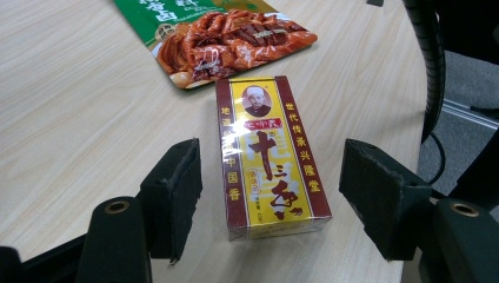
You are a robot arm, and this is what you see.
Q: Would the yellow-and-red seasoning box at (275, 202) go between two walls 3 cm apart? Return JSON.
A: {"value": false}
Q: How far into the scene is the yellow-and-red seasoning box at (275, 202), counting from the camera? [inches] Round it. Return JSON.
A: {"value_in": 6}
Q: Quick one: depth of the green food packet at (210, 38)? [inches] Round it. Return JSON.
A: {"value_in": 10}
